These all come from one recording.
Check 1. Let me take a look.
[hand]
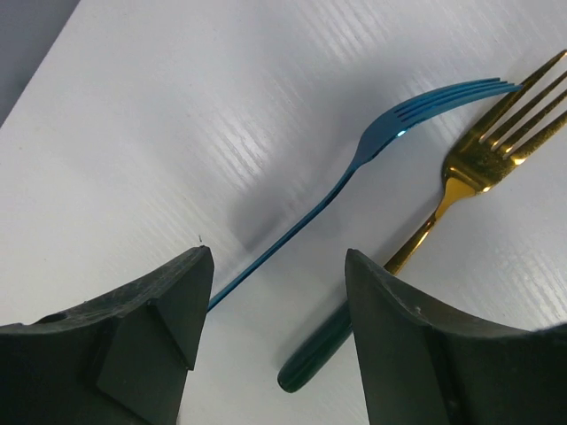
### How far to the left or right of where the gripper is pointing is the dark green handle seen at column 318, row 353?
Right: 21 mm.

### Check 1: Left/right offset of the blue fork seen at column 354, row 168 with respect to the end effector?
Right: 31 mm.

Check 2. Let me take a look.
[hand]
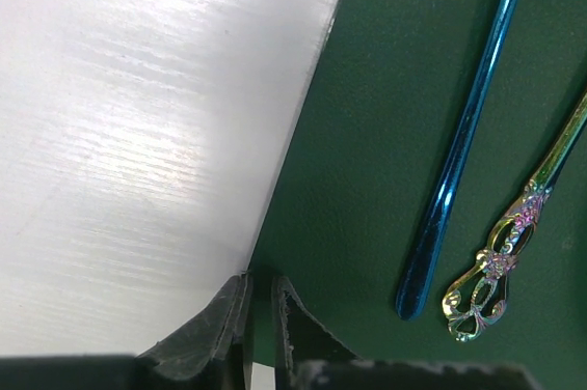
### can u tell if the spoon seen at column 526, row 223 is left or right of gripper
Right.

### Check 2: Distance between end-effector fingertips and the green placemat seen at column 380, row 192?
~51 mm.

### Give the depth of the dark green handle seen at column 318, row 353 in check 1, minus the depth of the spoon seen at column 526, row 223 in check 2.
37 mm.

